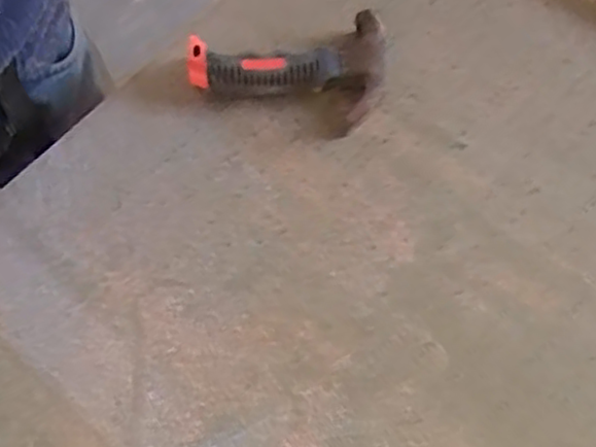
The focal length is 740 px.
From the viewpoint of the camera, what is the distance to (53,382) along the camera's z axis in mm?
491

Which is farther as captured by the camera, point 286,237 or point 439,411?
point 286,237

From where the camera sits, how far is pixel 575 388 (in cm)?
48.2

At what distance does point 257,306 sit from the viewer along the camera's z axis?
0.511 metres

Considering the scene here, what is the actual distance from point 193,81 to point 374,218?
17.6cm

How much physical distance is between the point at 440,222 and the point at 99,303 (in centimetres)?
25.2

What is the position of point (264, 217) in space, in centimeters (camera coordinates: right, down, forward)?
(-2.5, -0.4, 55.0)

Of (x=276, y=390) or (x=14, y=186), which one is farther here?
(x=14, y=186)

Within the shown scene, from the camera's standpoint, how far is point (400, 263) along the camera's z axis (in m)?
0.527

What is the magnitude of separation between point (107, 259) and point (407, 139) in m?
0.242

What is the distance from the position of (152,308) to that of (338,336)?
13.0 centimetres

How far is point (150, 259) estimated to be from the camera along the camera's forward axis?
1.730 feet

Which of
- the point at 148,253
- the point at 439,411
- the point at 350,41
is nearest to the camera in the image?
the point at 439,411

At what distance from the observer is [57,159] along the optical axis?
561mm

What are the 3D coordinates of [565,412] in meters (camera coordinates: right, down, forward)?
(0.171, 0.121, 0.476)

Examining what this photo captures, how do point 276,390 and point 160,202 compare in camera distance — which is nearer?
point 276,390

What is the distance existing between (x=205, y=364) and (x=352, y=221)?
0.482 feet

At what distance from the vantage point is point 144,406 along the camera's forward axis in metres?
0.482

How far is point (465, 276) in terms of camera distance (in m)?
0.523

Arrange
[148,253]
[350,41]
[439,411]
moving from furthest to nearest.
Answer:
[350,41], [148,253], [439,411]

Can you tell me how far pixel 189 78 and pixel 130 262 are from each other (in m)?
0.153

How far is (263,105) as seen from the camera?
1.915ft

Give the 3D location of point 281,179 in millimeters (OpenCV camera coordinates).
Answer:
(-12, -33, 557)
